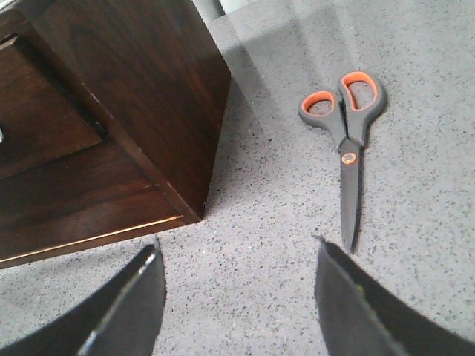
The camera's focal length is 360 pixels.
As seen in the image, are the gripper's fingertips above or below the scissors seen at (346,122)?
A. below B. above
A
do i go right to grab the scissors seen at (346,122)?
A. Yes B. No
A
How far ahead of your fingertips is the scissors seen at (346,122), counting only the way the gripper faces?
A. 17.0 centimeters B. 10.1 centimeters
A
